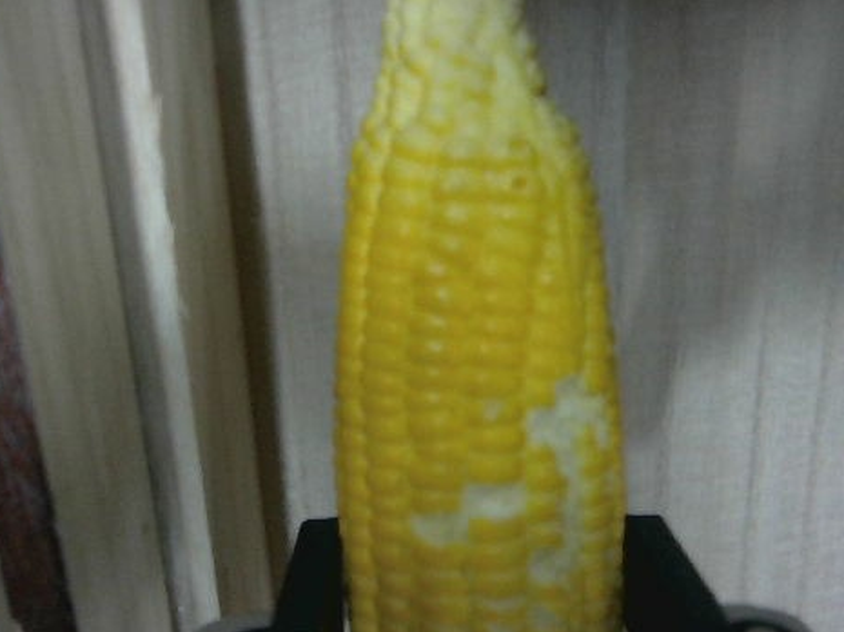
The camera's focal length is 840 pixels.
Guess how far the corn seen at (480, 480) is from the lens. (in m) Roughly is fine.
0.13 m
